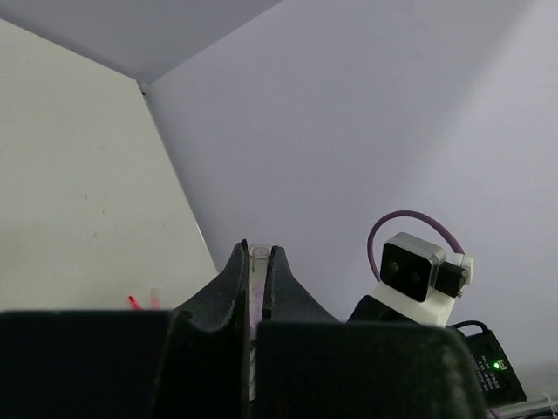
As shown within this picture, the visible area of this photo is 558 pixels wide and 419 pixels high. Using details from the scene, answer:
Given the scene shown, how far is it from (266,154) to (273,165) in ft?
0.100

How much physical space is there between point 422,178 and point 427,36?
0.297 metres

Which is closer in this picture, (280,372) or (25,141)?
(280,372)

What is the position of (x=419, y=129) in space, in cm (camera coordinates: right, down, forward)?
(30.3, -17.5, 72.4)

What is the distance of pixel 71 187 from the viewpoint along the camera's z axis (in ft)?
1.662

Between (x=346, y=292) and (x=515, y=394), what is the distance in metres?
0.539

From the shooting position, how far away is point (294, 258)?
0.814 m

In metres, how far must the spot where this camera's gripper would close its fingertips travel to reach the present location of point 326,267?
0.666

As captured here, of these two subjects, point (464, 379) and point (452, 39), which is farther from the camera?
point (452, 39)

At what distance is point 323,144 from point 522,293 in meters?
0.522

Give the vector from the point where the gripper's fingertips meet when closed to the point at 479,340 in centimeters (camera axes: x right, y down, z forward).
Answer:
(17.4, 8.9, 13.1)

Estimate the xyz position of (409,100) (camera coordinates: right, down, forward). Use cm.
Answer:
(28.1, -23.7, 72.6)

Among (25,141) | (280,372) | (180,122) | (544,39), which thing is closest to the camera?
(280,372)

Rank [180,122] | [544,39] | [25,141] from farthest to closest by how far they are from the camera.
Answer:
[180,122], [544,39], [25,141]

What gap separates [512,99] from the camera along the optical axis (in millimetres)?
676

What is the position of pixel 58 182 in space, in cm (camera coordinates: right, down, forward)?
(-31.7, -4.2, 49.0)

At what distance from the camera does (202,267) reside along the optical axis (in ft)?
2.466

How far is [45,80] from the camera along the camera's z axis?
0.545 metres

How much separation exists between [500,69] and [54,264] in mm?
849

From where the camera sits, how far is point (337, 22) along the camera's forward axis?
2.467 ft

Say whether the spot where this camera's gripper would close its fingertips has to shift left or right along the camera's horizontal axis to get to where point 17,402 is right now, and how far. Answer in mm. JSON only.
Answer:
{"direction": "left", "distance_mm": 17}

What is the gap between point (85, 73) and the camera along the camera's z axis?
64.6 centimetres

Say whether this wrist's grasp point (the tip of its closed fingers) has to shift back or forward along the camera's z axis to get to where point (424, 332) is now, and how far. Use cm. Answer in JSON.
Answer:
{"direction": "back", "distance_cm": 11.6}

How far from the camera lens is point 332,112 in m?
0.768

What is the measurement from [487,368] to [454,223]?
0.516m

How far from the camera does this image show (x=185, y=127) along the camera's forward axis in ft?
2.835

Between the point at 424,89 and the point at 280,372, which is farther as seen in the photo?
the point at 424,89
